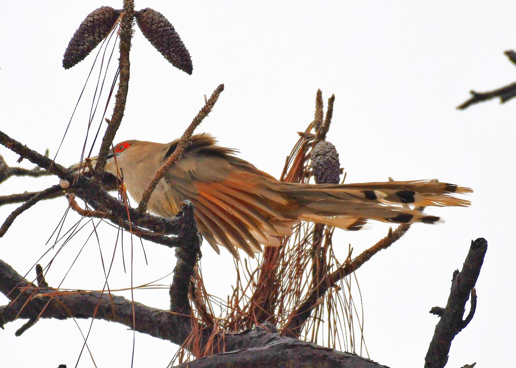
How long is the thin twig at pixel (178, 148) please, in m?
About 0.151 metres, I think.
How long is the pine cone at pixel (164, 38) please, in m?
About 0.081 metres, I think.
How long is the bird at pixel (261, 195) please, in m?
About 0.546 metres, I think.
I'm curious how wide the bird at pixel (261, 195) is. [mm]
I'd estimate 113 millimetres.
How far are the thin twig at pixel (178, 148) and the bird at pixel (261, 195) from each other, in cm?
The distance is about 29.9 centimetres.
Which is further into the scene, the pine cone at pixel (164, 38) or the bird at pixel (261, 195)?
The bird is the more distant one.
